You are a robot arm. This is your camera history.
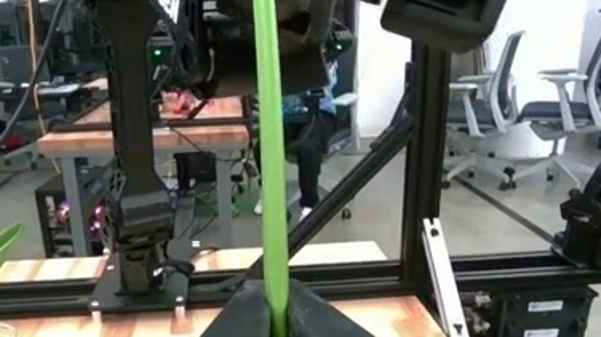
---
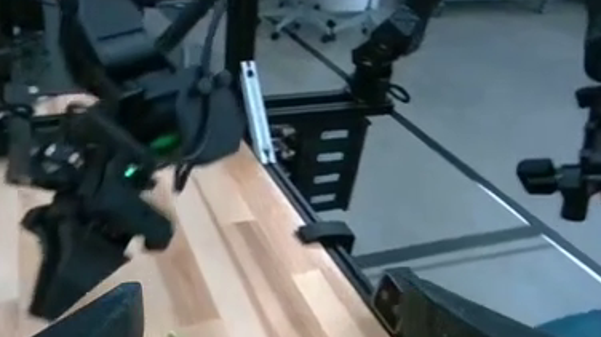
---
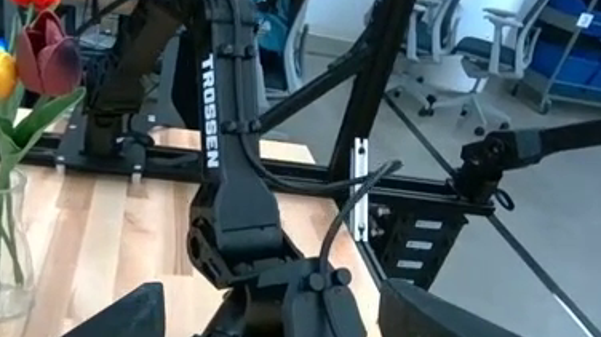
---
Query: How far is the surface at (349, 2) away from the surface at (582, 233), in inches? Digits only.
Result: 92.3
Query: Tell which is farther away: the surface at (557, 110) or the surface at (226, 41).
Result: surface at (557, 110)
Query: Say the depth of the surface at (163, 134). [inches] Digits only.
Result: 34.3
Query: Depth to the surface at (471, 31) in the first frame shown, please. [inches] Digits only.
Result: 8.1
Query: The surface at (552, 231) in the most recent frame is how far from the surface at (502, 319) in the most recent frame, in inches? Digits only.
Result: 42.3
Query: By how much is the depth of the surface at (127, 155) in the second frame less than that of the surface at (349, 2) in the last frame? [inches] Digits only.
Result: 152.2
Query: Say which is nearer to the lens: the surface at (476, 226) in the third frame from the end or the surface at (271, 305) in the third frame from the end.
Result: surface at (271, 305) in the third frame from the end
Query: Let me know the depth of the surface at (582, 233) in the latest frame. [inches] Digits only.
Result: 124.1
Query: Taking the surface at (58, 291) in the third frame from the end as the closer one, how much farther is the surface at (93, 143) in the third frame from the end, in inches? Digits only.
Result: 44.3
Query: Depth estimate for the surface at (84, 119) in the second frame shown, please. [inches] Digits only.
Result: 14.5
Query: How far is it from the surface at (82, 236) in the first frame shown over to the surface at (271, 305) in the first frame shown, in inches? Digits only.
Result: 79.6
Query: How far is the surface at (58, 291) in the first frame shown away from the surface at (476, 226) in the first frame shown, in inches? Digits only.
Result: 117.2
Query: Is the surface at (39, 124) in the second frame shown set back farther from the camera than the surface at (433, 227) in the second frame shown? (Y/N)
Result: N
